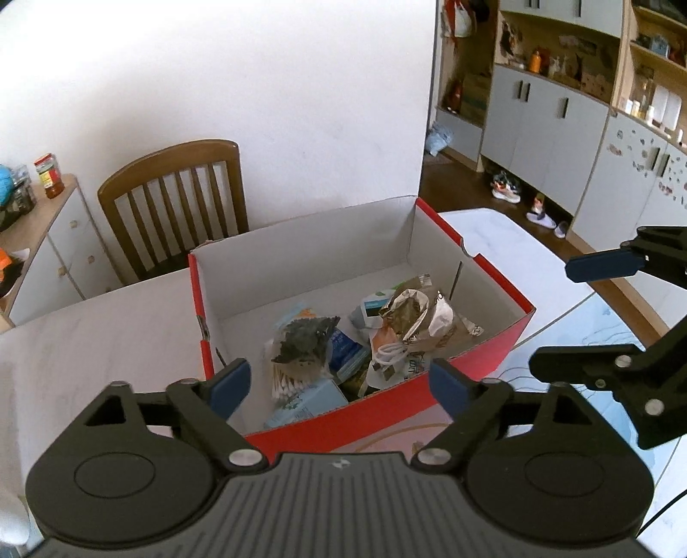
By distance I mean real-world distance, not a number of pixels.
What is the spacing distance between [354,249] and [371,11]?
91.6 centimetres

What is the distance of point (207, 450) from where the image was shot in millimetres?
61

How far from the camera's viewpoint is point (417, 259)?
0.436 meters

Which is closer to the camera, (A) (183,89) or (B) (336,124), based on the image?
(A) (183,89)

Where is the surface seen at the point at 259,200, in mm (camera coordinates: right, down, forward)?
(-290, -307, 1112)

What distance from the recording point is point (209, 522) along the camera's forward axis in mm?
39

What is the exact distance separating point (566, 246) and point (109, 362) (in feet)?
7.758

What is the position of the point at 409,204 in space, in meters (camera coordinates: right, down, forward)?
(0.089, -0.102, 0.392)

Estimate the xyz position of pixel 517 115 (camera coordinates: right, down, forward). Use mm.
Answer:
(1287, -1229, 1829)

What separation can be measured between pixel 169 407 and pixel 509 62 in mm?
2801

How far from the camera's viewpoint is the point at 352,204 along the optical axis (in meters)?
1.285

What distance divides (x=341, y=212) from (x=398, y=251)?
0.118 m

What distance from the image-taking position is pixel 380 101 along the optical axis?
1011 mm

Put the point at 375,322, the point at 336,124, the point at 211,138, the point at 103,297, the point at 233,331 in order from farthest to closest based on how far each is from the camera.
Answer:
the point at 336,124
the point at 211,138
the point at 103,297
the point at 233,331
the point at 375,322

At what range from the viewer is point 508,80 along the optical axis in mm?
1755

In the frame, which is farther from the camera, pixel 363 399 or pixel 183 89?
pixel 183 89

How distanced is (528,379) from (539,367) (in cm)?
24.9

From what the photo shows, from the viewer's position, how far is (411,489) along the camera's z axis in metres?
0.048

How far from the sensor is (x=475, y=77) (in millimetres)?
2053

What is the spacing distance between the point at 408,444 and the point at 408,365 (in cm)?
7.9

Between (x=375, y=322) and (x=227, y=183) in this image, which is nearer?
(x=375, y=322)

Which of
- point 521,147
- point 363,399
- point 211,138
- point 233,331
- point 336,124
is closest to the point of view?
point 363,399

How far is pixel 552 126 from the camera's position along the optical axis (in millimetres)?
1592
